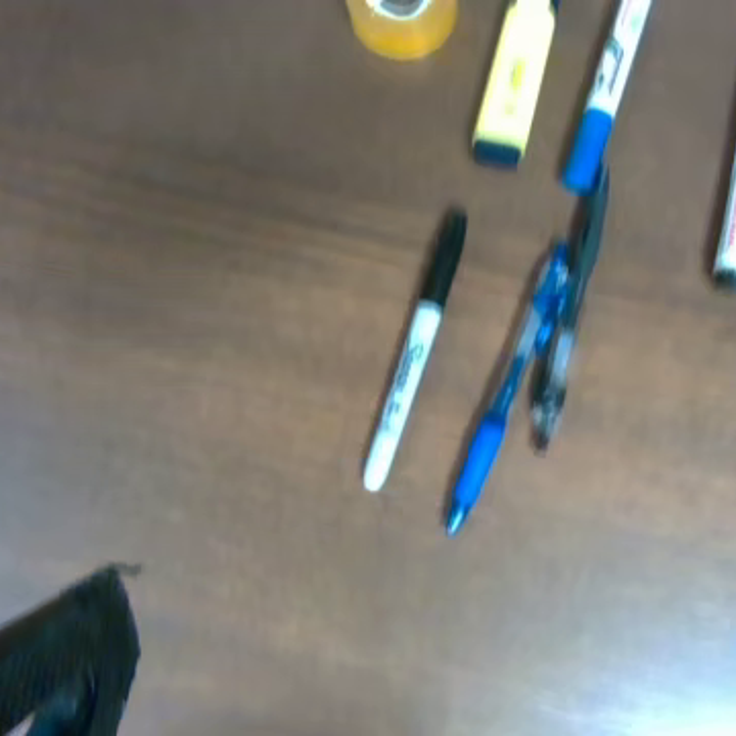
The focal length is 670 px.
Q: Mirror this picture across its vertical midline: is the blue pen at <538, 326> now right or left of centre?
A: left
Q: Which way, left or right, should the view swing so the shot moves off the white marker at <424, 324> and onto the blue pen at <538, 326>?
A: right
